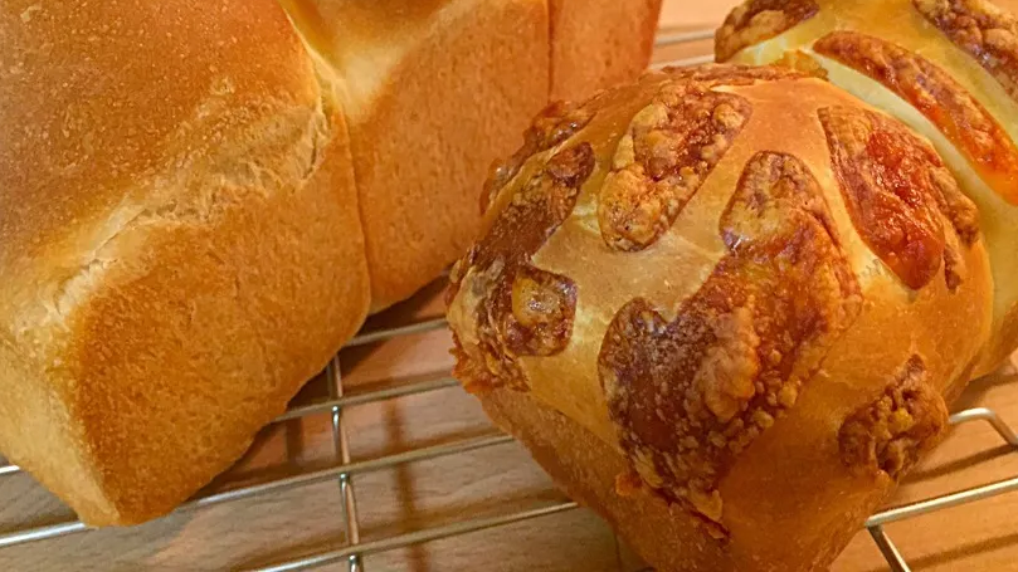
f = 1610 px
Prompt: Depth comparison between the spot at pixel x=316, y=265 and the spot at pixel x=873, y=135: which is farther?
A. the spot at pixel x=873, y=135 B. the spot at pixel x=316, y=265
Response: B. the spot at pixel x=316, y=265

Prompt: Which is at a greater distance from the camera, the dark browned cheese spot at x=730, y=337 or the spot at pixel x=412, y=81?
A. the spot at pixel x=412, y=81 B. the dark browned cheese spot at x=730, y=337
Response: A. the spot at pixel x=412, y=81

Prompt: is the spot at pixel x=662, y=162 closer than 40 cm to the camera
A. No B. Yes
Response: B. Yes

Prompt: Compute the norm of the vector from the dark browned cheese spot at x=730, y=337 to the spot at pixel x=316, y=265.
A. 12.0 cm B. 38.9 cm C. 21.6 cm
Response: A. 12.0 cm

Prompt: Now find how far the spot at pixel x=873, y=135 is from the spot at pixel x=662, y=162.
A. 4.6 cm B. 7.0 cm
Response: A. 4.6 cm

